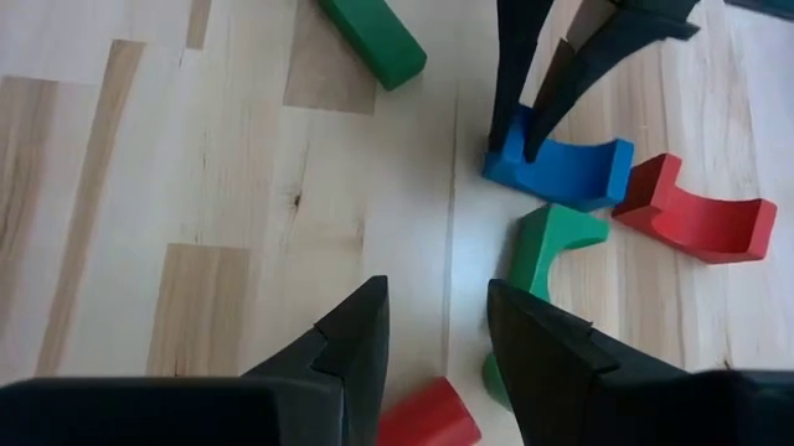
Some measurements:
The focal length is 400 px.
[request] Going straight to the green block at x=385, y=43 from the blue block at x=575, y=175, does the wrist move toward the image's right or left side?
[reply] left
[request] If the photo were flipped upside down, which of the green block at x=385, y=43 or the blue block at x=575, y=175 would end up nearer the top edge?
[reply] the blue block
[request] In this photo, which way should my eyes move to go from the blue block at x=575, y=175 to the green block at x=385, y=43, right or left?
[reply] left
